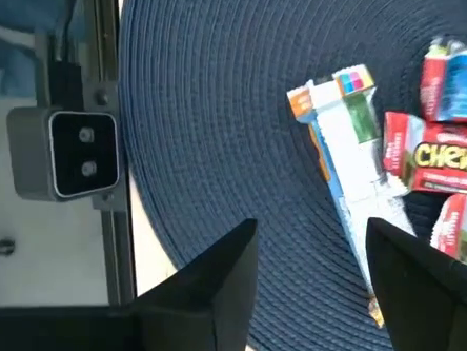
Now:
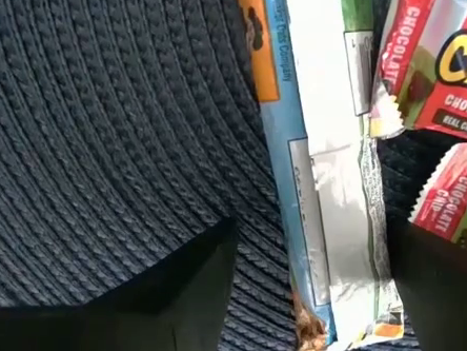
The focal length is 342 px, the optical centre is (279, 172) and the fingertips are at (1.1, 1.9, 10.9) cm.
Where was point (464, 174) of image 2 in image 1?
[454, 212]
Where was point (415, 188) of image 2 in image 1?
[431, 222]
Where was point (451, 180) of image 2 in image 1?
[449, 215]
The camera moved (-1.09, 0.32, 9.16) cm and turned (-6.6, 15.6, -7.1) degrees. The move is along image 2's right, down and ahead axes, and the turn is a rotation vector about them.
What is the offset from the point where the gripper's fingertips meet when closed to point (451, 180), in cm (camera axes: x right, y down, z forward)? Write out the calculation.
Match in image 1: (449, 215)
Lens distortion: small
Corrected for the turn = (449, 215) rotated by (6.6, -15.6, 7.1) degrees = (340, 186)
Parallax in x = 340 - 451 = -111 px
Pixels from centre = 340 - 279 = 61 px
Depth = (focal length · move right - pixels from centre · move ahead) / parallax = (342 · (-1.09) - 61 · 9.16) / (-111) = (-372.78 - 558.76) / (-111) = -931.54 / (-111) = 8.4 cm
Right of the camera = (x - centre x) · depth / focal length = (451 - 279) · 8.4 / 342 = 4.2 cm
Down from the camera = (y - centre y) · depth / focal length = (180 - 172) · 8.4 / 342 = 0.2 cm
From the fingertips = (right, down, depth) - fingertips = (4.2, 0.2, 8.4) - (1.1, 1.9, 10.9) = (3.1, -1.7, -2.5) cm
Between the fingers? no
